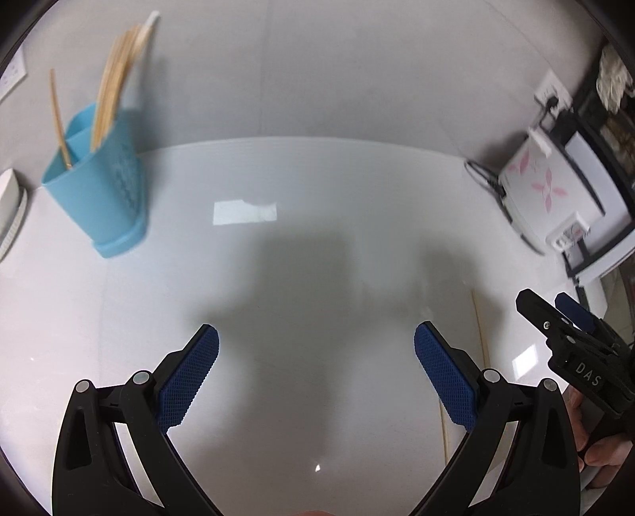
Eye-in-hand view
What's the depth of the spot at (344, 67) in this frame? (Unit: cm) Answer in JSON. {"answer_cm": 27.3}
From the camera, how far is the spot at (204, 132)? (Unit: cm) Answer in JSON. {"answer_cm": 32.2}
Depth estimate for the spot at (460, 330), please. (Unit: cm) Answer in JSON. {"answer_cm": 28.1}
